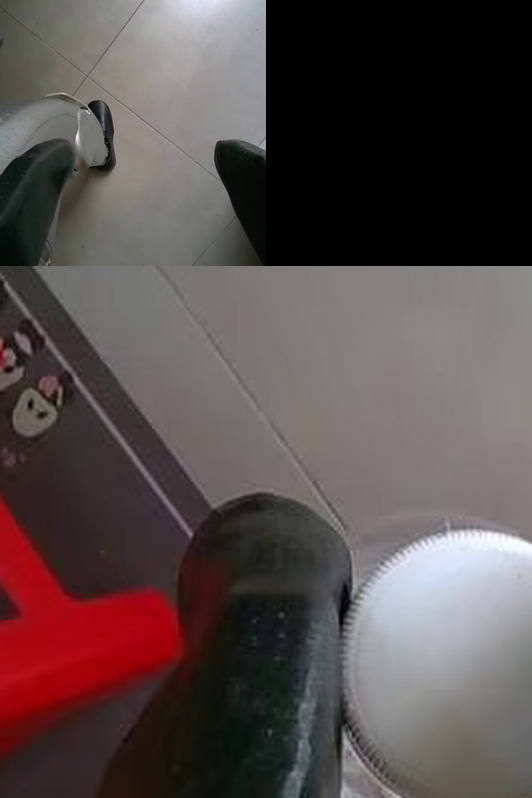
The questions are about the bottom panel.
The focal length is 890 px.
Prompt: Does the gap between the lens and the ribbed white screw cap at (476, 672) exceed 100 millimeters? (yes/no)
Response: no

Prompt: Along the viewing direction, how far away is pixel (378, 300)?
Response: about 65.3 centimeters

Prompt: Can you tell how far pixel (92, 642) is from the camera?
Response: about 64.2 centimeters

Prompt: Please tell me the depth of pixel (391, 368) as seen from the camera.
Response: about 65.7 centimeters

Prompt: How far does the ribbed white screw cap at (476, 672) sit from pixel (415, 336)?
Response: about 59.2 centimeters

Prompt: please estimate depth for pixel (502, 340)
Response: about 61.8 centimeters

